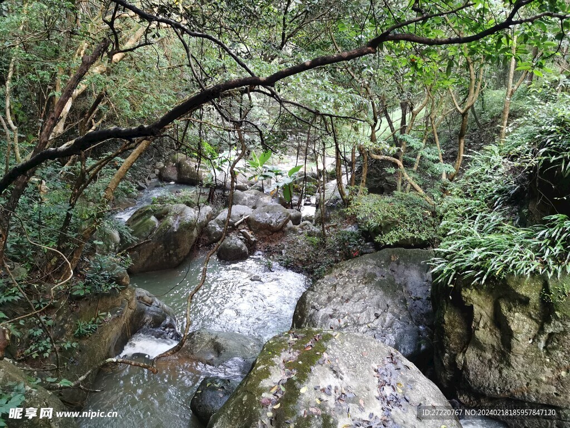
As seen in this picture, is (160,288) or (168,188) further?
(168,188)

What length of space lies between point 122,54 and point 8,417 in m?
6.14

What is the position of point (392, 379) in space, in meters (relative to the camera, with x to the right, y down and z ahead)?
(1.17, 1.80, 3.23)

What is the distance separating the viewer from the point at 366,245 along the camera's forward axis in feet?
23.0

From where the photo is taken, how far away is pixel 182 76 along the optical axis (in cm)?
755

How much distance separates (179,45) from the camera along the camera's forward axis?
6.95 meters

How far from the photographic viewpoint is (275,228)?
31.1ft

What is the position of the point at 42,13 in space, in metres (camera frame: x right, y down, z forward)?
(-3.95, -3.25, 4.83)

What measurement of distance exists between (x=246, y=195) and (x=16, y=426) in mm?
9709

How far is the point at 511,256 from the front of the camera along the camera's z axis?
354 cm

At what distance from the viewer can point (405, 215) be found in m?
6.01

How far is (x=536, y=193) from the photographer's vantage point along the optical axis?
411 cm

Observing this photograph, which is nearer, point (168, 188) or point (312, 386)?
point (312, 386)

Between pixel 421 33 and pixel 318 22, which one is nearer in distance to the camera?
pixel 421 33

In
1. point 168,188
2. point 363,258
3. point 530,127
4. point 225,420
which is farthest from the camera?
point 168,188

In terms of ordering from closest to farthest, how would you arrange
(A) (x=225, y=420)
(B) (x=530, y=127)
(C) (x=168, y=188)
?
(A) (x=225, y=420)
(B) (x=530, y=127)
(C) (x=168, y=188)

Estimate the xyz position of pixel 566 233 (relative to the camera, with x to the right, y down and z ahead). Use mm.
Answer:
(3289, 224, 3467)

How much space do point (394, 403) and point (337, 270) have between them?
289 cm

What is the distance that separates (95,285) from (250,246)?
4.80m

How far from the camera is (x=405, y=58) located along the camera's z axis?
3578 millimetres

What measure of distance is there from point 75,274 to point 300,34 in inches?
250

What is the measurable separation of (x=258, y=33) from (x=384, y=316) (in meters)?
5.44

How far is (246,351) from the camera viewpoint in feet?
16.2
